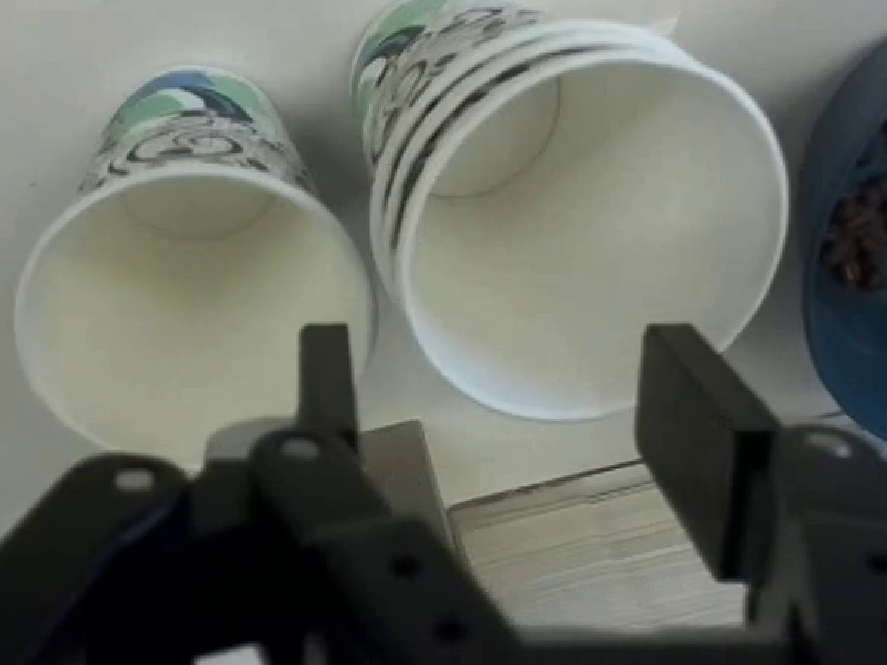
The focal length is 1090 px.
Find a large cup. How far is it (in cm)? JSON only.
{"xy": [545, 128], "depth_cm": 34.3}
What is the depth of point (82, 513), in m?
0.112
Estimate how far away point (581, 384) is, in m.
0.263
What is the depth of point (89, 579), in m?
0.101
